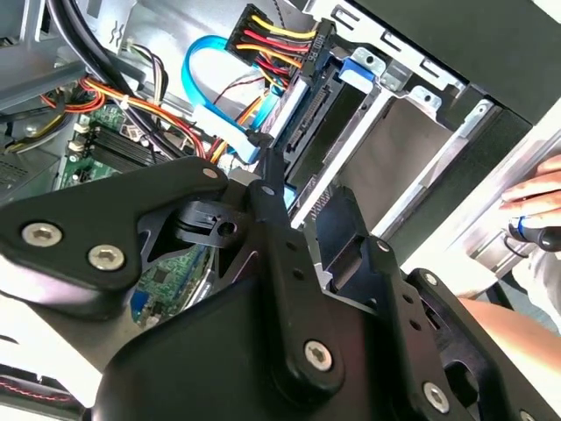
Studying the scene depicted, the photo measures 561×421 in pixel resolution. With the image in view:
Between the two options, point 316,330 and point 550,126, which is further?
point 550,126

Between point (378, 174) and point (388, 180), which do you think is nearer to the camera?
point (388, 180)

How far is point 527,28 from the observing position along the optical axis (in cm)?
14.2

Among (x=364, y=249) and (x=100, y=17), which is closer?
(x=364, y=249)

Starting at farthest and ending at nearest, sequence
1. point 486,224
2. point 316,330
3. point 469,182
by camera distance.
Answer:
point 486,224, point 469,182, point 316,330

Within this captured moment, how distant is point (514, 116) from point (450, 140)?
0.028m

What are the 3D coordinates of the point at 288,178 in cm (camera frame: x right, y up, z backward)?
(0.5, 1.7, -20.0)

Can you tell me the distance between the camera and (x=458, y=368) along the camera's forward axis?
3.88 inches

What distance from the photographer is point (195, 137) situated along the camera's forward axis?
0.862ft

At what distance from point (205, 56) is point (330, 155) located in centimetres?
18.1

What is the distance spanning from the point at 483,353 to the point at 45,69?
0.957 feet

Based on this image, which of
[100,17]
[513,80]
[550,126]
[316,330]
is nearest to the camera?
[316,330]

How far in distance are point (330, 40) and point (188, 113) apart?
217 mm

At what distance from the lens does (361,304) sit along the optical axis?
3.80 inches

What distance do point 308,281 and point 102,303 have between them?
0.043 meters

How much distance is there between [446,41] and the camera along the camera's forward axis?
0.145 m

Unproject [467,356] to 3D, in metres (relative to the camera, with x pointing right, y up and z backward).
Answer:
(0.053, -0.042, -0.097)

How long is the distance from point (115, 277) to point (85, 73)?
0.276 metres

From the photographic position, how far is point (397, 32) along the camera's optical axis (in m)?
0.146

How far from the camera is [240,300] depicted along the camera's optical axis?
7.7 cm

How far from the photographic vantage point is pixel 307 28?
11.30 inches

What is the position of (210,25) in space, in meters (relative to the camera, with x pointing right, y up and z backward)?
(-0.059, 0.155, -0.293)

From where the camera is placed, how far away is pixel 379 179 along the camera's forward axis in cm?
26.9
